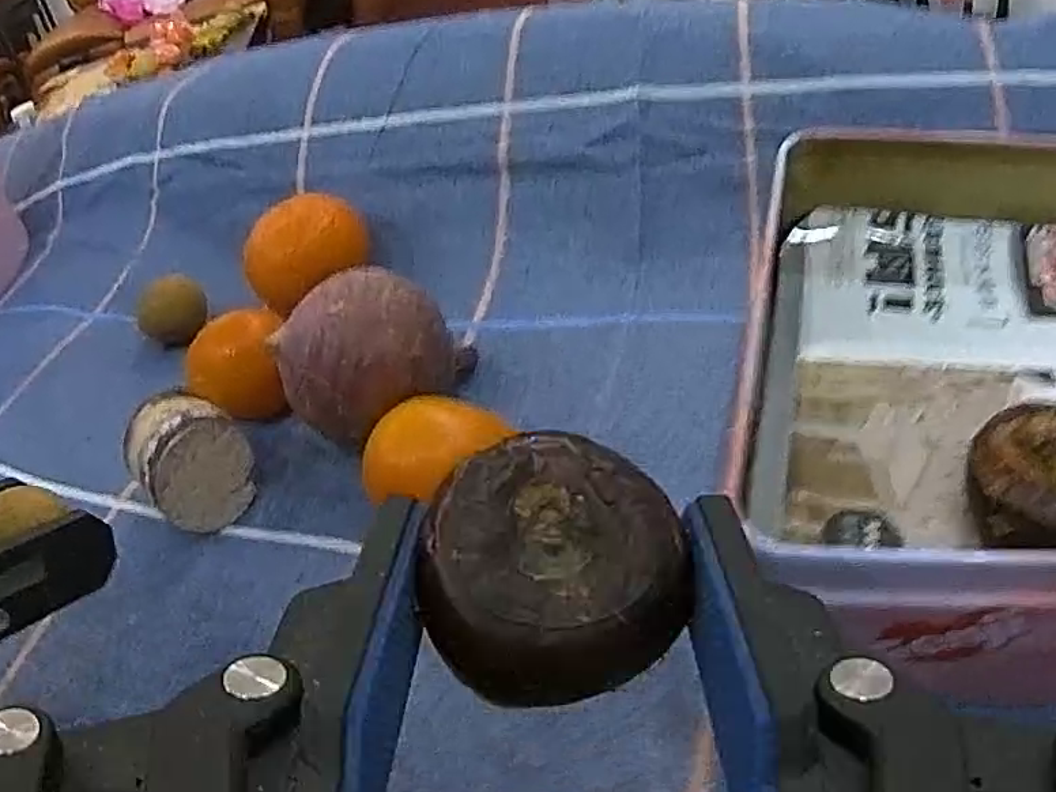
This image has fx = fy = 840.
If the two objects switched spots, which would shift right in the camera's view, the green-brown fruit located at (21, 509) or the dark brown fruit located at (550, 553)?
=> the green-brown fruit
Suppose a coordinate system puts the green-brown fruit located at (21, 509) at a lower x than the dark brown fruit located at (550, 553). Toward which image side, left or right, does x increase?
=> right
Suppose you skip the green-brown fruit located at (21, 509) except when it is nearer the camera than the dark brown fruit located at (550, 553). Do you skip the green-brown fruit located at (21, 509)?
=> yes
If a hook dragged the pink tin located at (988, 626) horizontally until it lined up with the picture's centre, would it move right or left?
=> left
